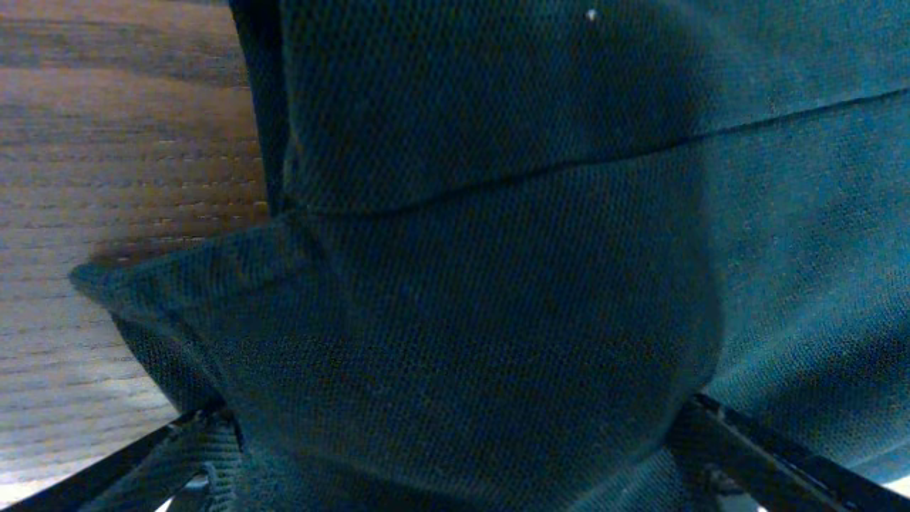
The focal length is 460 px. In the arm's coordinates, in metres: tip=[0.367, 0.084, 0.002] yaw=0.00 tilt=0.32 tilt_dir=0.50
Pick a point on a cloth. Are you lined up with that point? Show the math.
Cloth: at (586, 233)
Spot straight below the gripper: (454, 420)
Error right in the image ≈ 0.025 m
Error up in the image ≈ 0.039 m
Image right, in the arm's axes = (cos(yaw), sin(yaw)) = (cos(0.00), sin(0.00)) = (1.000, 0.000)
Image up, in the arm's axes = (-sin(yaw), cos(yaw)) = (0.000, 1.000)
Move = error right × image right + error up × image up = 0.025 × (1.000, 0.000) + 0.039 × (0.000, 1.000) = (0.025, 0.039) m
Goal = tip + move = (0.367, 0.084) + (0.025, 0.039) = (0.392, 0.123) m
Length of the move = √(0.025² + 0.039²) = 0.046 m
Lined up (within 0.02 m)? 0.046 ≥ 0.02, so no
